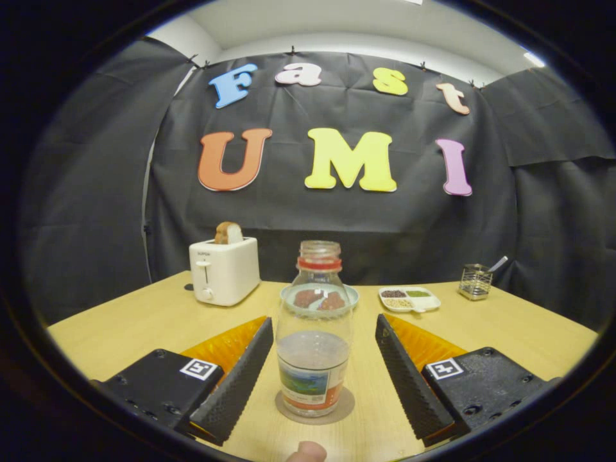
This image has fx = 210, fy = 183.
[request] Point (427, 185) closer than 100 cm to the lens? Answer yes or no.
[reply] yes
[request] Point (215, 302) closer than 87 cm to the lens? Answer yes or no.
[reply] yes
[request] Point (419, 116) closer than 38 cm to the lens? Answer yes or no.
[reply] no
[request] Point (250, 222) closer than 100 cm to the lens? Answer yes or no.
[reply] yes
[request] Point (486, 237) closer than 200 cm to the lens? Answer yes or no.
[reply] yes
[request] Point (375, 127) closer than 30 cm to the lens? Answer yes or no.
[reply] no
